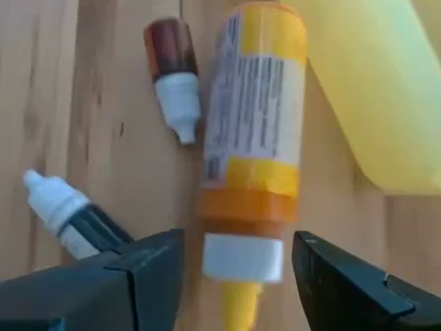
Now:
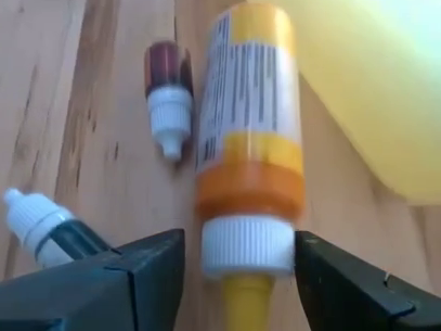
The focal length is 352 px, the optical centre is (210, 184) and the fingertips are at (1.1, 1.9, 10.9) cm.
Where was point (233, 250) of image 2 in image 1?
[231, 263]
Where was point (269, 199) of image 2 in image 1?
[265, 222]
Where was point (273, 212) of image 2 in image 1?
[268, 234]
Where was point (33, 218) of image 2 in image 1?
[53, 203]
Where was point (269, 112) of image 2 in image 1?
[270, 137]
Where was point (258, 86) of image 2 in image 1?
[262, 108]
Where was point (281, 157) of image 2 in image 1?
[278, 184]
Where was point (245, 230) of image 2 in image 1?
[242, 248]
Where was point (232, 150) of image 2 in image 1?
[233, 176]
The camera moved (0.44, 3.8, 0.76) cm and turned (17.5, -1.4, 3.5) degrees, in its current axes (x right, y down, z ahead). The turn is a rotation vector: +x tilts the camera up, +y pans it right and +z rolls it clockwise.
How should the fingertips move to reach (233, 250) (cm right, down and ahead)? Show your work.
Match in image 1: (231, 263)
Lens distortion: small
Corrected for the turn = (231, 263) rotated by (-17.5, 1.4, -3.5) degrees = (252, 387)
Parallax in y = 387 - 250 = 137 px
Pixels from centre = 387 - 184 = 203 px
Depth = (focal length * move down - pixels from centre * move ahead) / parallax = (352 * 3.8 - 203 * 0.76) / 137 = (1337.6 - 154.28) / 137 = 1183.32 / 137 = 8.6 cm
Right of the camera = (x - centre x) * depth / focal length = (233 - 210) * 8.6 / 352 = 0.6 cm
Down from the camera = (y - centre y) * depth / focal length = (250 - 184) * 8.6 / 352 = 1.6 cm
From the fingertips = (right, down, depth) - fingertips = (0.6, 1.6, 8.6) - (1.1, 1.9, 10.9) = (-0.5, -0.3, -2.3) cm
Would the fingertips close on that exact spot? yes
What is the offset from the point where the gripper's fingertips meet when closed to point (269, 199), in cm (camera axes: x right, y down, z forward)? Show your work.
Match in image 1: (265, 222)
Lens distortion: small
Corrected for the turn = (265, 222) rotated by (-17.5, 1.4, -3.5) degrees = (285, 334)
Parallax in y = 334 - 199 = 135 px
Pixels from centre = 334 - 184 = 150 px
Depth = (focal length * move down - pixels from centre * move ahead) / parallax = (352 * 3.8 - 150 * 0.76) / 135 = (1337.6 - 114) / 135 = 1223.6 / 135 = 9.1 cm
Right of the camera = (x - centre x) * depth / focal length = (269 - 210) * 9.1 / 352 = 1.5 cm
Down from the camera = (y - centre y) * depth / focal length = (199 - 184) * 9.1 / 352 = 0.4 cm
From the fingertips = (right, down, depth) - fingertips = (1.5, 0.4, 9.1) - (1.1, 1.9, 10.9) = (0.4, -1.5, -1.8) cm
Would the fingertips close on that exact spot? no
